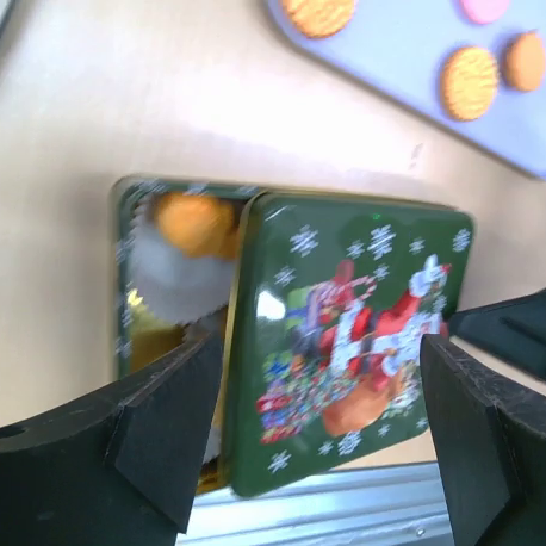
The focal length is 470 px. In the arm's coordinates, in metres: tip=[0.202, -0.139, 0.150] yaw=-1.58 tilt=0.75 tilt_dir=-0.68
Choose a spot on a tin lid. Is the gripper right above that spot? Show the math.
Tin lid: pixel (347, 277)
Spot straight below the gripper: (229, 273)
Error right in the image ≈ 0.060 m
Error up in the image ≈ -0.008 m
Image right, in the arm's axes = (cos(yaw), sin(yaw)) = (cos(-1.58), sin(-1.58)) = (-0.009, -1.000)
Image up, in the arm's axes = (-sin(yaw), cos(yaw)) = (1.000, -0.009)
Move = error right × image right + error up × image up = 0.060 × (-0.009, -1.000) + (-0.008) × (1.000, -0.009) = (-0.009, -0.060) m
New position = tip + move = (0.202, -0.139) + (-0.009, -0.060) = (0.193, -0.199) m
Length of the move = √((-0.009)² + (-0.060)²) = 0.061 m
Lined up (within 0.02 m)? 0.061 ≥ 0.02, so no
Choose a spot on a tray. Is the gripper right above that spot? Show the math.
Tray: pixel (395, 47)
Spot straight below the gripper: (229, 273)
Error right in the image ≈ 0.132 m
Error up in the image ≈ 0.116 m
Image right, in the arm's axes = (cos(yaw), sin(yaw)) = (cos(-1.58), sin(-1.58)) = (-0.009, -1.000)
Image up, in the arm's axes = (-sin(yaw), cos(yaw)) = (1.000, -0.009)
Move = error right × image right + error up × image up = 0.132 × (-0.009, -1.000) + 0.116 × (1.000, -0.009) = (0.115, -0.133) m
New position = tip + move = (0.202, -0.139) + (0.115, -0.133) = (0.317, -0.272) m
Length of the move = √(0.115² + (-0.133)²) = 0.176 m
Lined up (within 0.02 m)? 0.176 ≥ 0.02, so no
